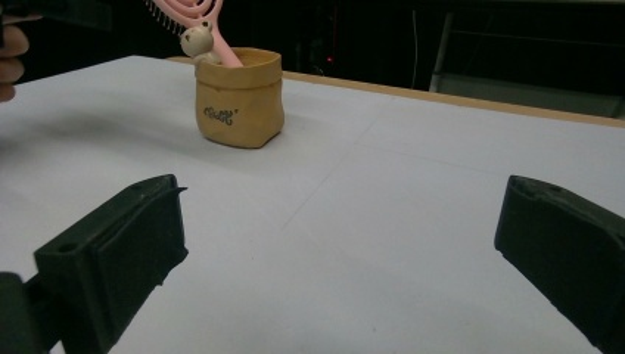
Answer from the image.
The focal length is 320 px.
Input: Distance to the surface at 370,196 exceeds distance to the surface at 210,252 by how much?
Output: roughly 4.6 centimeters
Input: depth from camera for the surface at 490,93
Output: roughly 151.3 centimeters
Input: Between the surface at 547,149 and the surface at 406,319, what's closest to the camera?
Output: the surface at 406,319
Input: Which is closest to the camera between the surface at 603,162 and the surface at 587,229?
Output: the surface at 587,229
